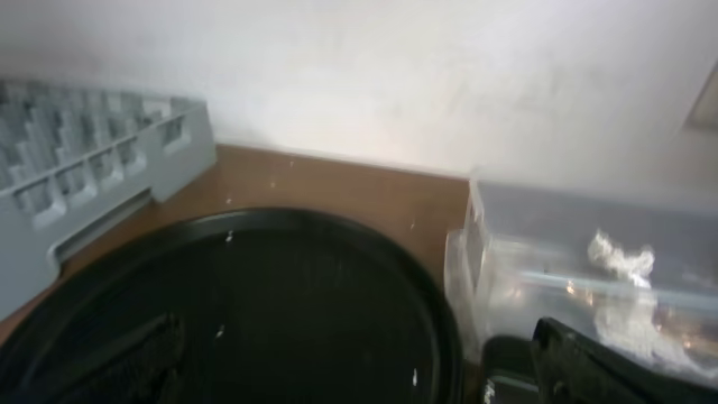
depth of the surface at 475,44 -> 21 inches
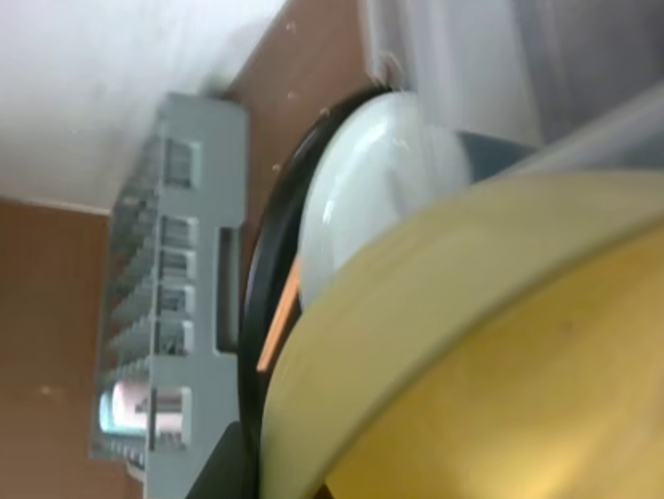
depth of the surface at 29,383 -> 38 inches
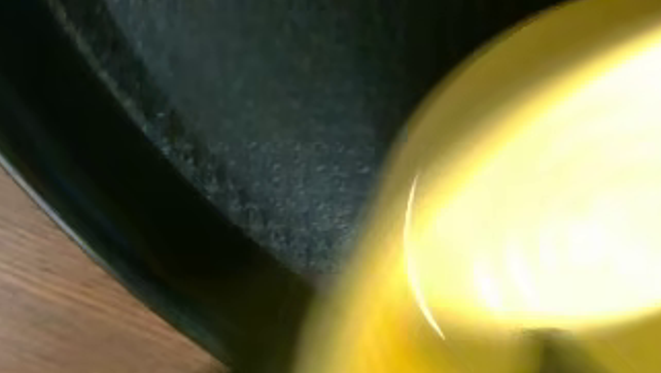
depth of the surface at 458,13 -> 5 inches
